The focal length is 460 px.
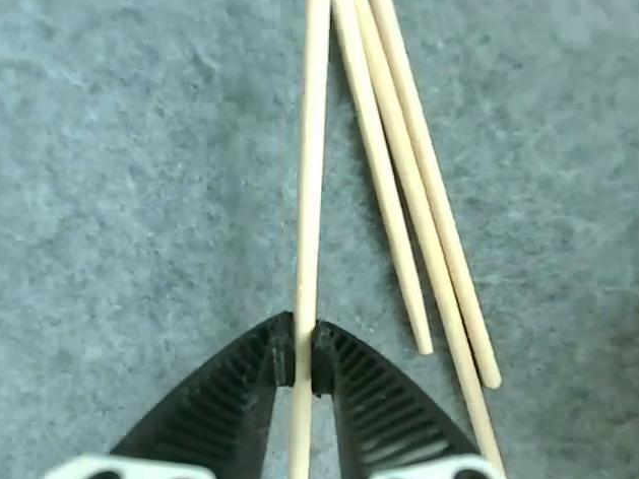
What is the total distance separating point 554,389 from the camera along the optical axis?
0.148m

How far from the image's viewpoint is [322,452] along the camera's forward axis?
5.82 inches

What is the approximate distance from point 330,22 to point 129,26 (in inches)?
2.12

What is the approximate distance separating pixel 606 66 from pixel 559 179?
0.115ft

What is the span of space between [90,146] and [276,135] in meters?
0.051

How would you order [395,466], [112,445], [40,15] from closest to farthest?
[395,466]
[40,15]
[112,445]

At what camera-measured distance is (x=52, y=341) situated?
0.137 m

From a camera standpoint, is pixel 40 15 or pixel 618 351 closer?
pixel 40 15

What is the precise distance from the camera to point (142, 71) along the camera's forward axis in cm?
12.7

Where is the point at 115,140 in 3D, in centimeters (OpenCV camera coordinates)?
(-5.7, -2.7, 12.9)

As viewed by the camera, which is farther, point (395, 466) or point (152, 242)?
point (152, 242)

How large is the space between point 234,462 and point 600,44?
0.145 meters

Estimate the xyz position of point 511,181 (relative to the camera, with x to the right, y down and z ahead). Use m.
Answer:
(0.058, -0.018, 0.136)

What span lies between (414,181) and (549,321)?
0.209 ft

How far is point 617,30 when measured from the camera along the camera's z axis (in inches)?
5.13

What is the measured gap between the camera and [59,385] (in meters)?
0.139

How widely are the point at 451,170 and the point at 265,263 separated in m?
0.062

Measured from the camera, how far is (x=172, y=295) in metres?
0.137

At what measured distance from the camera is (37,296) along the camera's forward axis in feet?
0.441

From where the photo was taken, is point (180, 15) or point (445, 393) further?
point (445, 393)

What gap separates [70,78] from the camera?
0.126 meters

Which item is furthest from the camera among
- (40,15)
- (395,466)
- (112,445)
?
(112,445)

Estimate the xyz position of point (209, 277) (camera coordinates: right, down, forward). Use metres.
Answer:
(-0.033, 0.011, 0.137)
